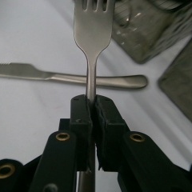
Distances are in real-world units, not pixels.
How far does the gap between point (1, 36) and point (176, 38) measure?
22.1cm

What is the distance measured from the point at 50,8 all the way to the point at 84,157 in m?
0.240

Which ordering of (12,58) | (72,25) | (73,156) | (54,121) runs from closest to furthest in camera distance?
(73,156)
(54,121)
(12,58)
(72,25)

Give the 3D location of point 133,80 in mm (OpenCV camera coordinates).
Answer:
(40, -17, 200)

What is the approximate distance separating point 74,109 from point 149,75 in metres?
0.147

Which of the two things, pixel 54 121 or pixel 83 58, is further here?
pixel 83 58

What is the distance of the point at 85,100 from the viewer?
3.72 inches

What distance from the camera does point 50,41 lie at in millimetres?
221

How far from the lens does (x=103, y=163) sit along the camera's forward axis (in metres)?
0.075

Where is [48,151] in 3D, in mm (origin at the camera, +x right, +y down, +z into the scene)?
(-17, 19, 59)

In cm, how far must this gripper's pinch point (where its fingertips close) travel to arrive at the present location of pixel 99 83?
8.8

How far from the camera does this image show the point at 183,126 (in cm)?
18.8

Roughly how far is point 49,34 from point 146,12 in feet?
0.415

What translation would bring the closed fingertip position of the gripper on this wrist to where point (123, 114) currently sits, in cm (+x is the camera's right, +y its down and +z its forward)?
(3.5, 1.3, 7.6)

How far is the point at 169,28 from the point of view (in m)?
0.171

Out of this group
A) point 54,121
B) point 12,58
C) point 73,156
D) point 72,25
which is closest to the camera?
point 73,156

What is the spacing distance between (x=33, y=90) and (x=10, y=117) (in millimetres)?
39

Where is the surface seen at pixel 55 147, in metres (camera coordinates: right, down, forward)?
(-0.015, 0.019, 0.061)

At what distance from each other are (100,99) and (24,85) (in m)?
0.131

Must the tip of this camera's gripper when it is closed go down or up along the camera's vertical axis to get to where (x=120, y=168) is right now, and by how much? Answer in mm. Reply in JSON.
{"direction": "down", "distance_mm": 23}

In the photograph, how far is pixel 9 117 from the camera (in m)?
0.178

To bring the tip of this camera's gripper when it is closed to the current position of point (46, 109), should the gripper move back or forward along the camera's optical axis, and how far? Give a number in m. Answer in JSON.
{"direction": "forward", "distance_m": 0.072}

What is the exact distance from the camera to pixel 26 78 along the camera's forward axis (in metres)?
0.196

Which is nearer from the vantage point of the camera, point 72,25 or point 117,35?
point 117,35

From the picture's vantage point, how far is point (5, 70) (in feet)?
0.644

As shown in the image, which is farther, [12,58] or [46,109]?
[12,58]

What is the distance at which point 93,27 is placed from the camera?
108 mm
